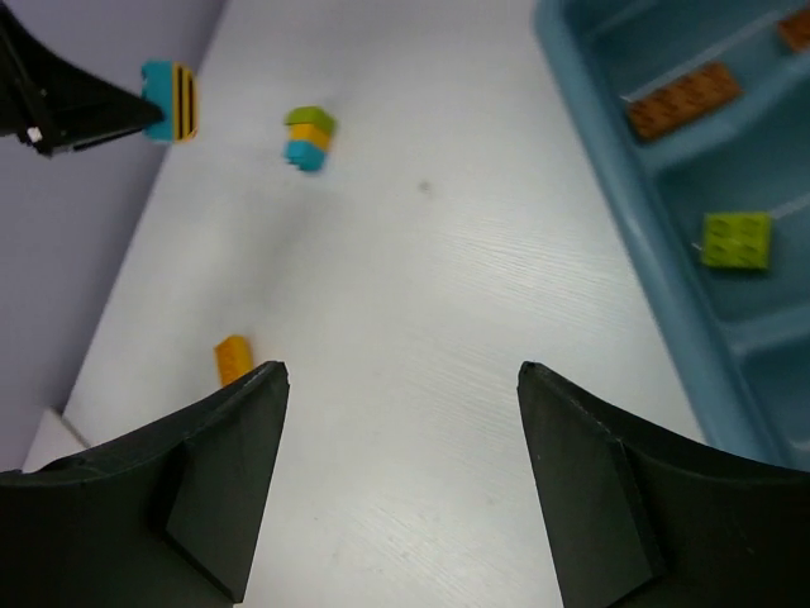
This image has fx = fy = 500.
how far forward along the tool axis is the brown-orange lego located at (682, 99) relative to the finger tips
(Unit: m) 0.248 m
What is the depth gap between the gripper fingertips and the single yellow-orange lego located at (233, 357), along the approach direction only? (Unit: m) 0.213 m
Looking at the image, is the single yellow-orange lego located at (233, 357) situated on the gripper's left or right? Left
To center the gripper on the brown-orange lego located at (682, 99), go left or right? Right
